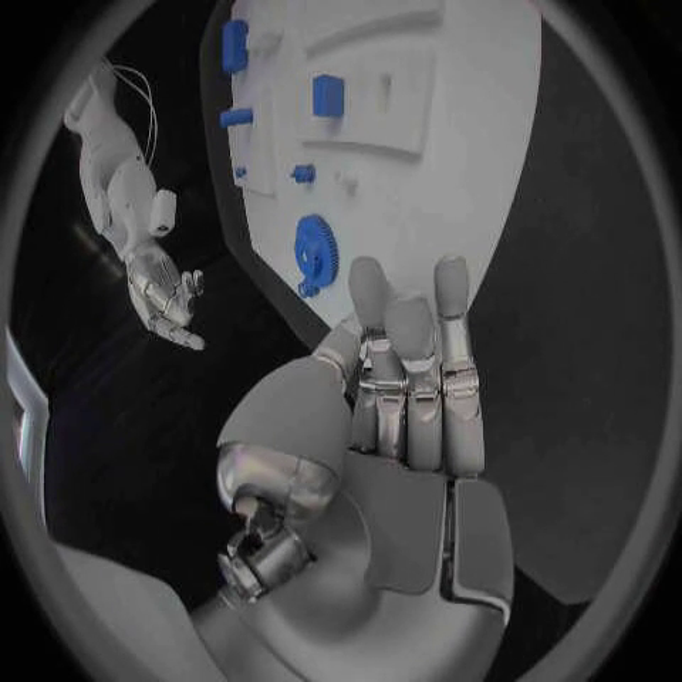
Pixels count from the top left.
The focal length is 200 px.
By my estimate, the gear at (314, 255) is 16.5 cm from the camera.
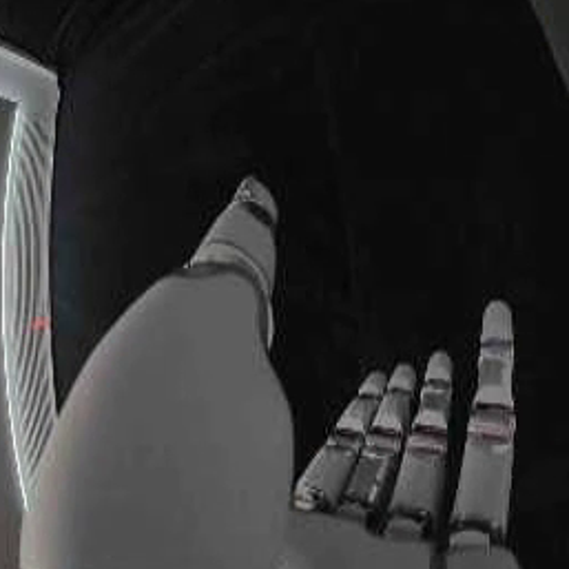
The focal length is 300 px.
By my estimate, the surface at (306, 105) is 64.0 cm from the camera.
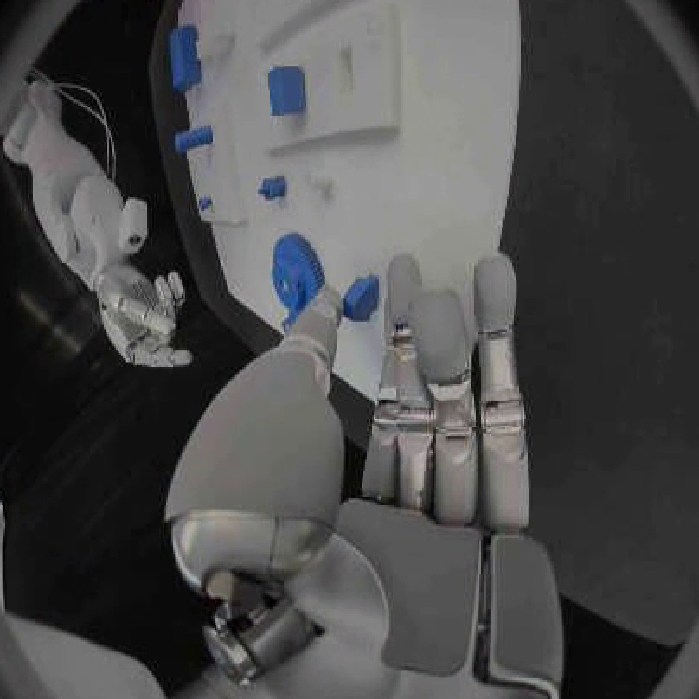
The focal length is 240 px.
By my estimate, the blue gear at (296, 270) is 17.0 cm from the camera.
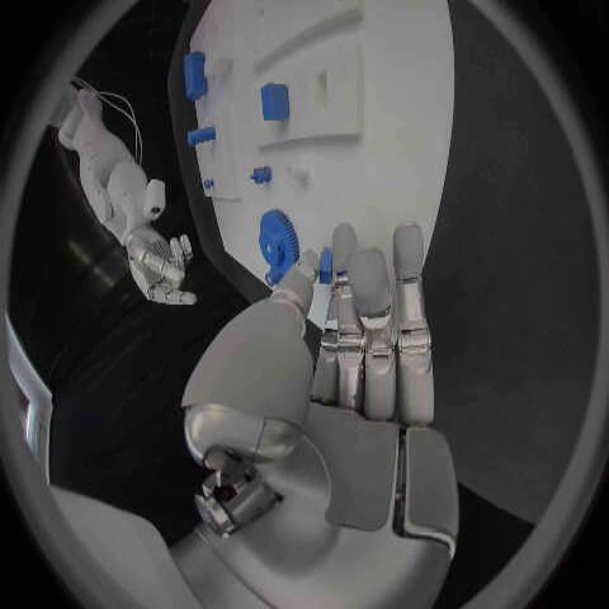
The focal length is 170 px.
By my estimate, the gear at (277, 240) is 16.5 cm from the camera.
